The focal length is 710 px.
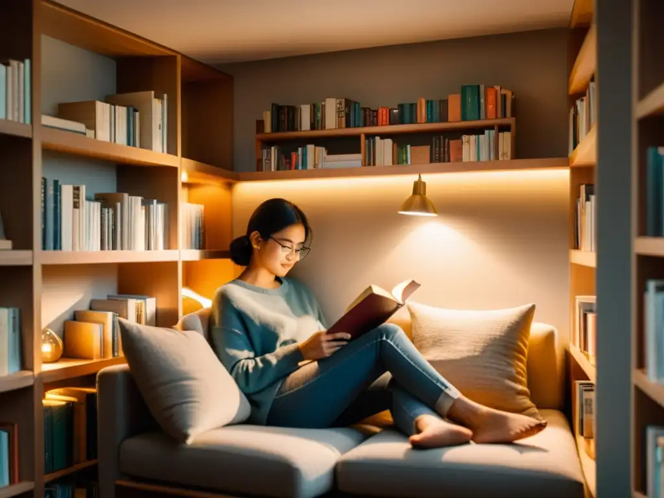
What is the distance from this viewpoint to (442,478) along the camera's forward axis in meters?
2.49

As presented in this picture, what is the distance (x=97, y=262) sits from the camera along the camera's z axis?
3189 millimetres

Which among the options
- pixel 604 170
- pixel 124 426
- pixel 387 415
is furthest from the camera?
pixel 387 415

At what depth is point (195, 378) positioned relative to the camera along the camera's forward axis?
2.79 metres

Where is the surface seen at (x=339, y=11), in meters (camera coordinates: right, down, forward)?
(0.04, -1.14, 3.38)

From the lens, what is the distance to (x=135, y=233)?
3.47m

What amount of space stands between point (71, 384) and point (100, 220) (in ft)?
2.88

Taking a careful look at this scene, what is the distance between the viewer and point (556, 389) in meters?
3.36

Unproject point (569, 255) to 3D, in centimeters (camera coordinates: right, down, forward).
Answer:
(122, 3, 363)

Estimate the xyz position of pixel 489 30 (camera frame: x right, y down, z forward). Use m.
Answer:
(0.83, -1.16, 3.73)

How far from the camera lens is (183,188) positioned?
428 centimetres

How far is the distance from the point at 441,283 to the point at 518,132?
907mm

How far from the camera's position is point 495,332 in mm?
3236

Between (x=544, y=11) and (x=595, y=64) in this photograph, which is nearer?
(x=595, y=64)

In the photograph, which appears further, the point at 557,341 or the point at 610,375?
the point at 557,341

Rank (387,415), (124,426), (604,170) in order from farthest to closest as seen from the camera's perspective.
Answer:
1. (387,415)
2. (124,426)
3. (604,170)

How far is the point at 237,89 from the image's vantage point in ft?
14.3

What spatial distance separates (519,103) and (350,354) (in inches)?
67.4

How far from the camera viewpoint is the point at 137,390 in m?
2.91

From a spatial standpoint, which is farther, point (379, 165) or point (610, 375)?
point (379, 165)

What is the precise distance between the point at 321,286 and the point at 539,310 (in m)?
1.23

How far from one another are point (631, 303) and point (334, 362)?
124cm

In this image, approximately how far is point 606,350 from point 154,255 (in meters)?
2.16
